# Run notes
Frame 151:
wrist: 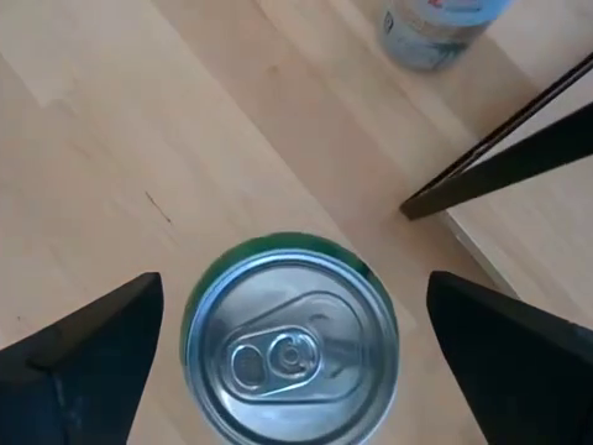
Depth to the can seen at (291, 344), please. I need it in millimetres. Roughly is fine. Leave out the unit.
105
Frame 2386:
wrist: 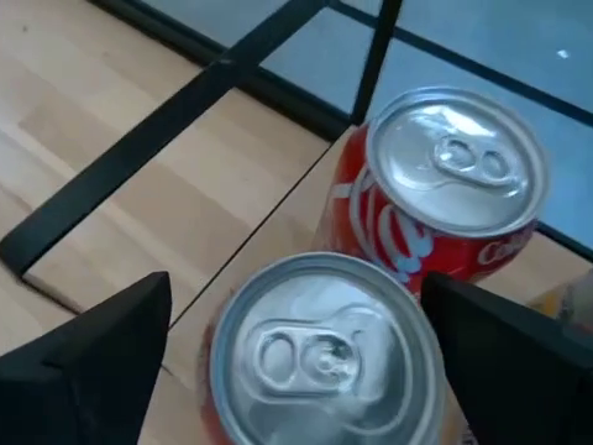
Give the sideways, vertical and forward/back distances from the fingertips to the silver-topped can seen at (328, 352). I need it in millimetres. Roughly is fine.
right 6, then down 7, then back 17
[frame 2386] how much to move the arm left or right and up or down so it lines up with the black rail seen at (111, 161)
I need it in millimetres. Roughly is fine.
left 50, then up 34
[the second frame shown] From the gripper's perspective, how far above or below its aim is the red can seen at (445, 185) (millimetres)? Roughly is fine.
up 25
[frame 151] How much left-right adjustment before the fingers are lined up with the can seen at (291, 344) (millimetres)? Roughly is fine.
left 2
